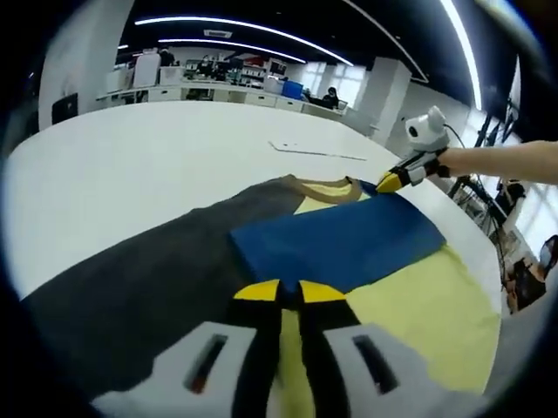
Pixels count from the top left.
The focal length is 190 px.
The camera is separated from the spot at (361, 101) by 370.0 cm.
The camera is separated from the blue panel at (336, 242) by 17.7 cm.
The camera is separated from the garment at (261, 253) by 14.8 cm.
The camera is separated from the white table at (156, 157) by 23.7 cm.
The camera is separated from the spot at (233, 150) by 31.3 cm.
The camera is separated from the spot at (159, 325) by 7.9 cm.
